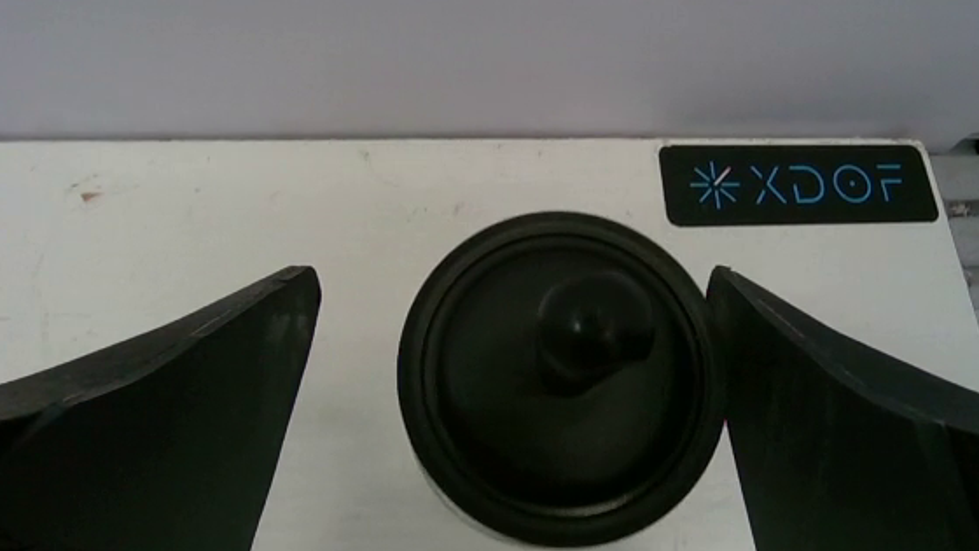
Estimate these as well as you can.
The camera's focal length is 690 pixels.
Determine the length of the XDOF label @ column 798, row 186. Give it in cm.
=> 10.9 cm
